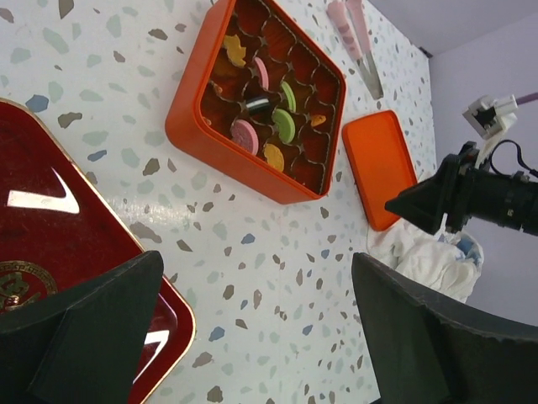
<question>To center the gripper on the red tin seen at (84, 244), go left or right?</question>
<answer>Left, that's it.</answer>
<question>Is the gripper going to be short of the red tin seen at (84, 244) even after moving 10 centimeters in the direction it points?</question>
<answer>No</answer>
